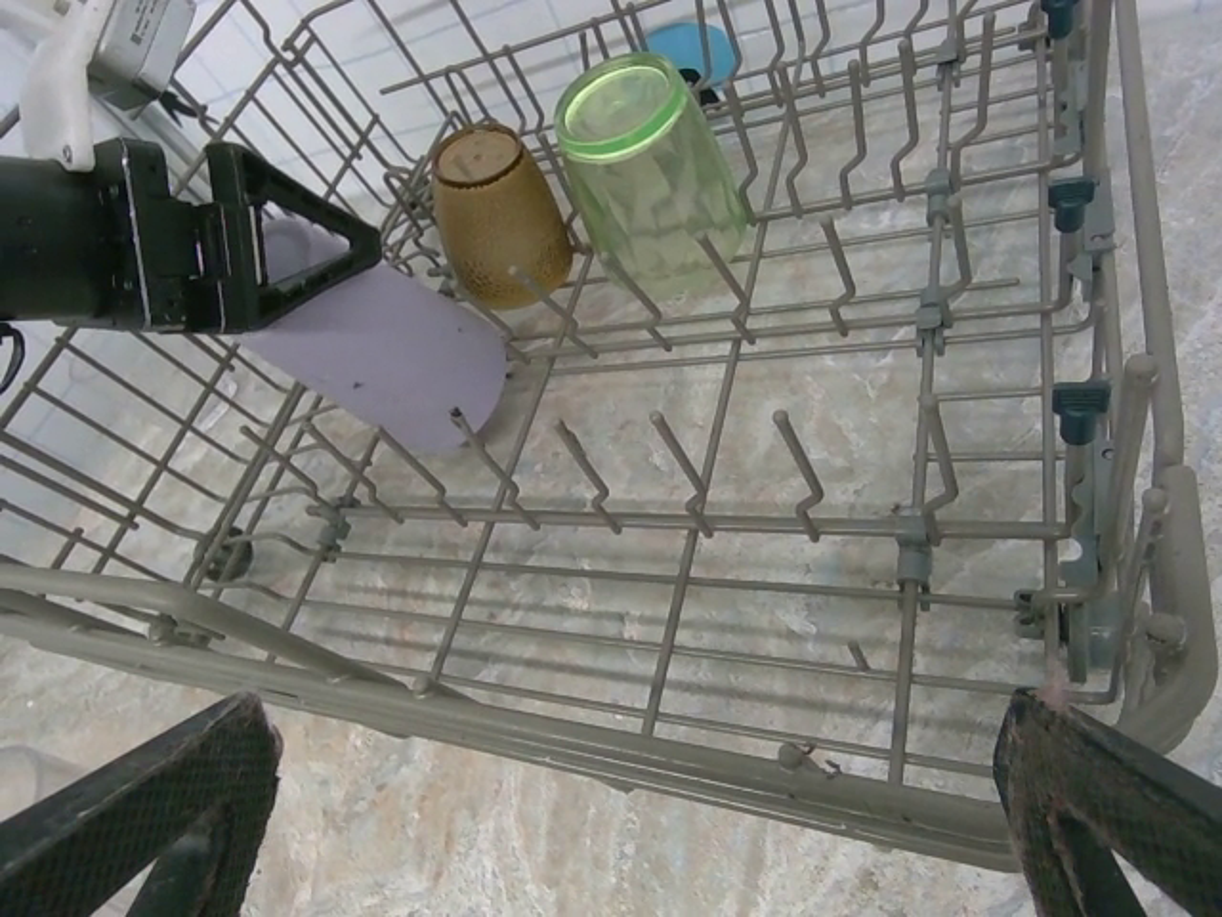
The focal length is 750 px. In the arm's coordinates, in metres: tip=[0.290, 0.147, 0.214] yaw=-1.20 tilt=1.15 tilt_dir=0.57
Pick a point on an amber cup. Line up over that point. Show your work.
Amber cup: at (506, 247)
Going straight down, the gripper lands at: (890, 910)
Gap right in the picture ≈ -0.120 m
Gap up in the picture ≈ 0.303 m
Picture right, in the arm's axes = (cos(yaw), sin(yaw)) = (cos(-1.20), sin(-1.20)) = (0.362, -0.932)
Picture up, in the arm's axes = (-sin(yaw), cos(yaw)) = (0.932, 0.362)
Move = gap right * picture right + gap up * picture up = -0.120 * (0.362, -0.932) + 0.303 * (0.932, 0.362) = (0.239, 0.222) m
Target = tip + move = (0.290, 0.147) + (0.239, 0.222) = (0.529, 0.369) m
Distance to move = sqrt(0.239^2 + 0.222^2) = 0.326 m
Already lined up (within 0.02 m)? 0.326 >= 0.02, so no
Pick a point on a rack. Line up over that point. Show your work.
Rack: at (770, 526)
Going straight down, the gripper lands at: (890, 910)
Gap right in the picture ≈ -0.014 m
Gap up in the picture ≈ 0.133 m
Picture right, in the arm's axes = (cos(yaw), sin(yaw)) = (cos(-1.20), sin(-1.20)) = (0.362, -0.932)
Picture up, in the arm's axes = (-sin(yaw), cos(yaw)) = (0.932, 0.362)
Move = gap right * picture right + gap up * picture up = -0.014 * (0.362, -0.932) + 0.133 * (0.932, 0.362) = (0.119, 0.061) m
Target = tip + move = (0.290, 0.147) + (0.119, 0.061) = (0.409, 0.208) m
Distance to move = sqrt(0.119^2 + 0.061^2) = 0.134 m
Already lined up (within 0.02 m)? 0.134 >= 0.02, so no
